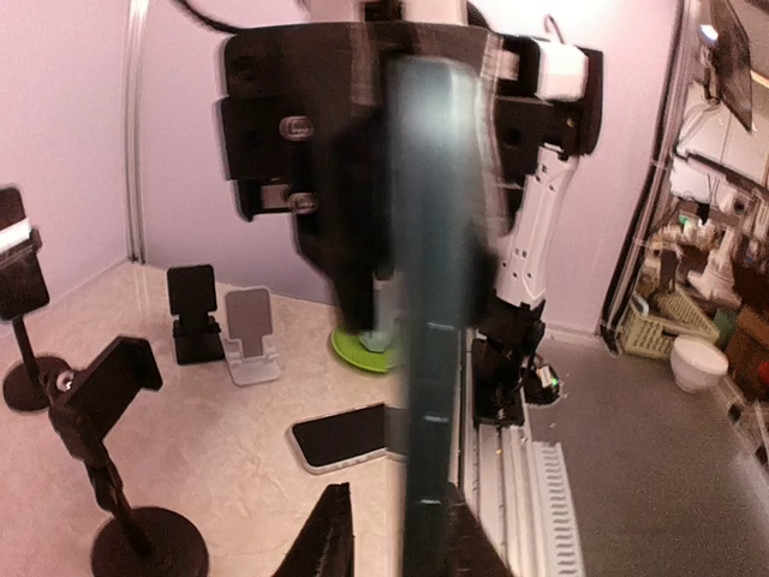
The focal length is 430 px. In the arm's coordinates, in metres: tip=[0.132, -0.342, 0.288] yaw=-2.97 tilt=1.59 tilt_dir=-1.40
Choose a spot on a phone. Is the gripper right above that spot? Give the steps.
Phone: pixel (351, 438)
Spot straight below the gripper: below the image
Gap right in the image ≈ -0.007 m
Gap up in the image ≈ 0.288 m
Image right, in the arm's axes = (cos(yaw), sin(yaw)) = (cos(-2.97), sin(-2.97)) = (-0.985, -0.171)
Image up, in the arm's axes = (-sin(yaw), cos(yaw)) = (0.171, -0.985)
Move = gap right · image right + gap up · image up = -0.007 · (-0.985, -0.171) + 0.288 · (0.171, -0.985) = (0.056, -0.282) m
Target = tip + move = (0.132, -0.342) + (0.056, -0.282) = (0.188, -0.624) m
Distance to move = √(0.056² + (-0.282)²) = 0.288 m
Lined up (within 0.02 m)? 0.288 ≥ 0.02, so no
